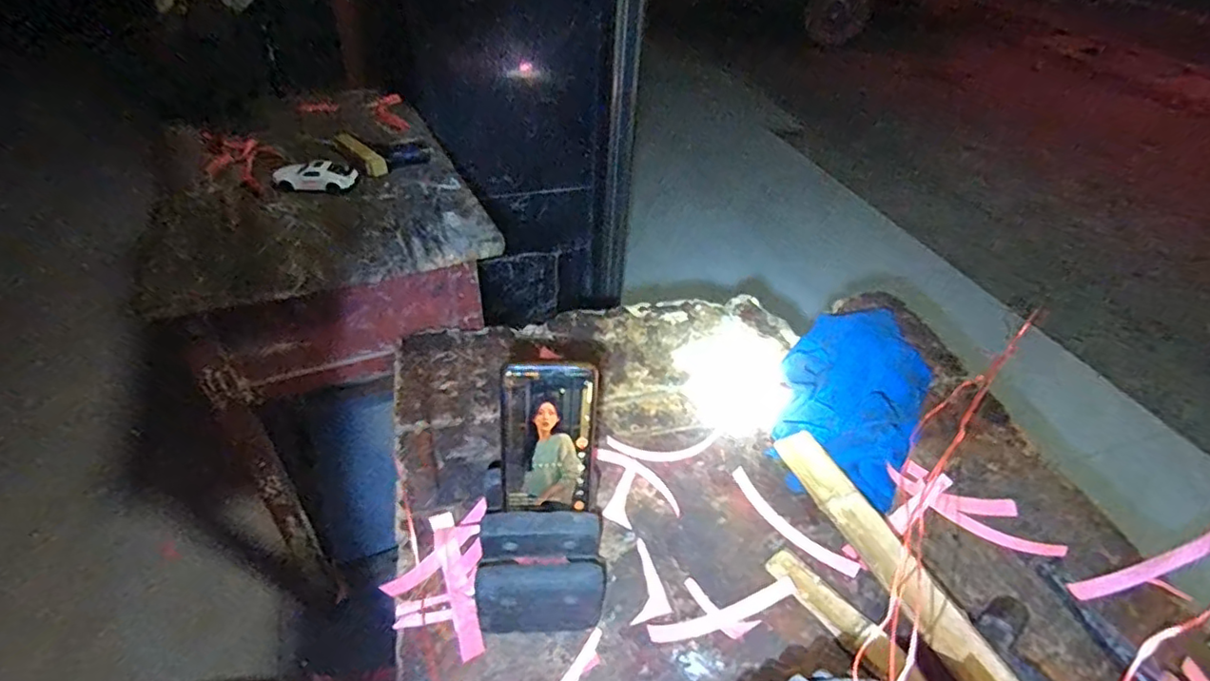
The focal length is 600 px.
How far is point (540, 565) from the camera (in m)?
0.482
